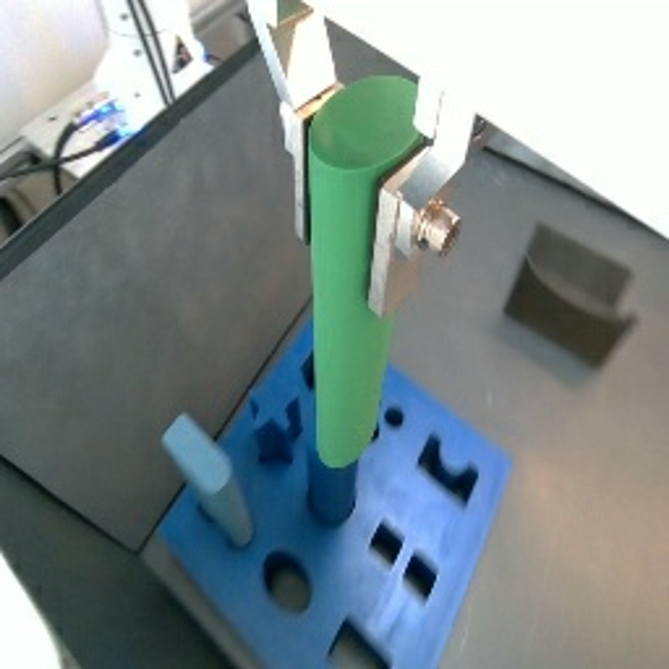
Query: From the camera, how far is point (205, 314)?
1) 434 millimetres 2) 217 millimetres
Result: 1)
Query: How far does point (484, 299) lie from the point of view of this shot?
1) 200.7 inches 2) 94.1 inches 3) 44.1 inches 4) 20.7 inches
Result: 4)
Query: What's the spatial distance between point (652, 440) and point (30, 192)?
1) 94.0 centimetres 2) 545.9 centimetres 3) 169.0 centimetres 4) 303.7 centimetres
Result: 1)
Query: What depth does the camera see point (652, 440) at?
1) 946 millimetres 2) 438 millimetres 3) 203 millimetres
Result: 2)
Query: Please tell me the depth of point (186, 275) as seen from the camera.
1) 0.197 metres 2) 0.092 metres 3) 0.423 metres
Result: 3)
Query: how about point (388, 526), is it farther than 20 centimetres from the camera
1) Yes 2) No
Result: 1)
